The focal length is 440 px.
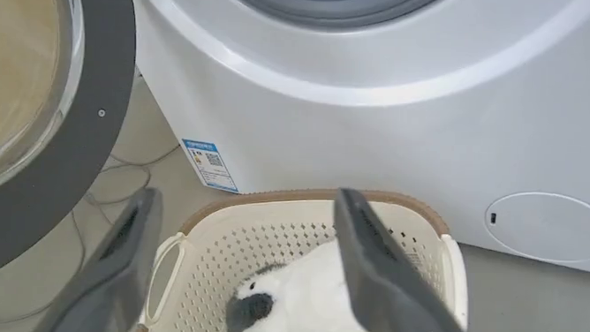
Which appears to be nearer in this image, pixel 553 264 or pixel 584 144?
pixel 584 144

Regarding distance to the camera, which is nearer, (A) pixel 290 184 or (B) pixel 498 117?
(B) pixel 498 117

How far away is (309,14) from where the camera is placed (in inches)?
17.31

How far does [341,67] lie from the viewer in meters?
0.463

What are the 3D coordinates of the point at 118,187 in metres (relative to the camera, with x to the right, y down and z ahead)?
(-0.370, 0.044, 0.871)

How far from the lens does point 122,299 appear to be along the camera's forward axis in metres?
0.079

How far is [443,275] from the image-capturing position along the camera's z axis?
15.52 inches

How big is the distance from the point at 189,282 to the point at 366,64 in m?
0.314

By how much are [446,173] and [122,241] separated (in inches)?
17.31

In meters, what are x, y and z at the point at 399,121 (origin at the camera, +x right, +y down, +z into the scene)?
(0.104, -0.045, 0.458)

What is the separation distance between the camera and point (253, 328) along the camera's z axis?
0.463 metres

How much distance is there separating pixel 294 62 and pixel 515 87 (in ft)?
0.704

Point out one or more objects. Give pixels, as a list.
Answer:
- cable (147,177)

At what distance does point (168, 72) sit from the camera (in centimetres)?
56.7

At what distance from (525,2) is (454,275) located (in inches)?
8.65

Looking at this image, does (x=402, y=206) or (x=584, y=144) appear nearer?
(x=584, y=144)

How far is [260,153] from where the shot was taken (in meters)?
0.601

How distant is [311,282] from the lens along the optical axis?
0.448 meters
